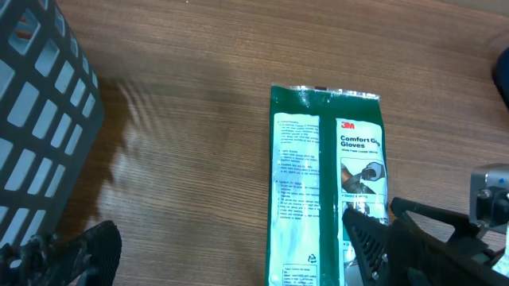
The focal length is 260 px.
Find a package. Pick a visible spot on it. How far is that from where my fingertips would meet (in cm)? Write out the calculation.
Where the fingertips would meet: at (252, 235), depth ≈ 9.5 cm
Package: at (328, 134), depth ≈ 28.7 cm
Forward = object depth - fingertip depth = 28.7 - 9.5 = 19.2 cm
Right of the fingertips ≈ 8.2 cm
Down from the fingertips ≈ -4.4 cm
Distance = √(forward² + right² + down²) = √(19.2² + 8.2² + (-4.4)²) = 21.3 cm
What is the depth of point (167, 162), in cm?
27.4
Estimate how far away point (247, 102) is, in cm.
30.7
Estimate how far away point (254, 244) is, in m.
0.26
